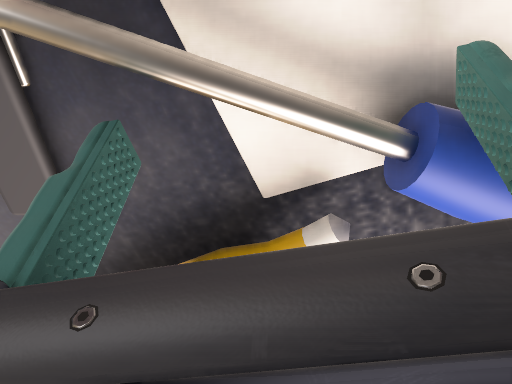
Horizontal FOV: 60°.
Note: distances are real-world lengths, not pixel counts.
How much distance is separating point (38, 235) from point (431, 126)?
5.00 inches

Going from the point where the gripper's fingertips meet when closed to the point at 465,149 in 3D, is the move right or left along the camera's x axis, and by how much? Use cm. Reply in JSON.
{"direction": "right", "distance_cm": 6.2}

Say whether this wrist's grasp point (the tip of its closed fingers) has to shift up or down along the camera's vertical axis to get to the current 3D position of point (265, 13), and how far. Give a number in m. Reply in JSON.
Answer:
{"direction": "up", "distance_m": 0.035}

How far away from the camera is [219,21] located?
15.9cm

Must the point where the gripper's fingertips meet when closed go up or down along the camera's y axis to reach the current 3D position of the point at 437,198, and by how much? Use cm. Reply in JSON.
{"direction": "down", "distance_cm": 3.0}

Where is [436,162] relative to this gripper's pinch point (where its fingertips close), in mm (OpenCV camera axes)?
(52, 18, -1)

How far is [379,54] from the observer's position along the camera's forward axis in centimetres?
16.4

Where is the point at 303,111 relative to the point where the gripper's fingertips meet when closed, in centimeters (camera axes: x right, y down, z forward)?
(0.7, 0.0, 0.0)

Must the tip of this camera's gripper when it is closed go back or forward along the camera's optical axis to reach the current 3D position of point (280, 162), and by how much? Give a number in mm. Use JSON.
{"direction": "forward", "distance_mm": 47}

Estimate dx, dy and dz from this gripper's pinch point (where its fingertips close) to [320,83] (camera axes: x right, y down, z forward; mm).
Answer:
(16, -15, 22)

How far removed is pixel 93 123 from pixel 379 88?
120 mm

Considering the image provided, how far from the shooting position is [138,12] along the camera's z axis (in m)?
0.161

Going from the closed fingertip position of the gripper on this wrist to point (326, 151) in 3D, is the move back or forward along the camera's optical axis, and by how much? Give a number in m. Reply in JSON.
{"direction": "forward", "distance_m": 0.042}

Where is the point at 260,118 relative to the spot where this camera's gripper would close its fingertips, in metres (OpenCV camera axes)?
(-0.007, -0.003, 0.033)

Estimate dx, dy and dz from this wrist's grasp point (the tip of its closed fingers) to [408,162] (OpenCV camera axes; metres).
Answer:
(0.047, 0.017, 0.011)

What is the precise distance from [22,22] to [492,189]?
16.0 cm

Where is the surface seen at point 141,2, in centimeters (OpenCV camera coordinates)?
(-4.1, -6.8, 15.9)

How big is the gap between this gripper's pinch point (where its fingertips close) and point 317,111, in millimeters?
12

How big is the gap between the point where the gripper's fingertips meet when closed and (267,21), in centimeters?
3.5

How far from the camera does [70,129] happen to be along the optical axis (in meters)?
0.195
